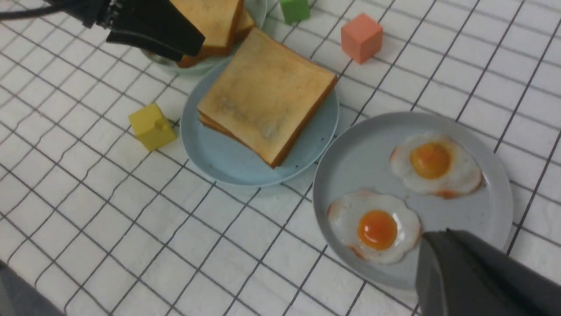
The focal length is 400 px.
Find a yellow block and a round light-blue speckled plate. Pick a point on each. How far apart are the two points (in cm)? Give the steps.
Yellow block: at (154, 134), depth: about 46.5 cm
Round light-blue speckled plate: at (225, 159), depth: about 46.0 cm
Offset across the image: about 8.7 cm
Depth offset = 46.5 - 46.0 = 0.5 cm
Total distance = sqrt(offset across the image^2 + depth offset^2) = sqrt(8.7^2 + 0.5^2) = 8.7 cm
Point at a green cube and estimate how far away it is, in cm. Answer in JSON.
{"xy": [292, 13], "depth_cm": 53.3}
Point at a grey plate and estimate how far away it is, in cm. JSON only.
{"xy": [353, 168], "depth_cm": 42.7}
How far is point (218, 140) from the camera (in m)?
0.47
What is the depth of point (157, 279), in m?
0.40
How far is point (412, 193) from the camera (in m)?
0.40
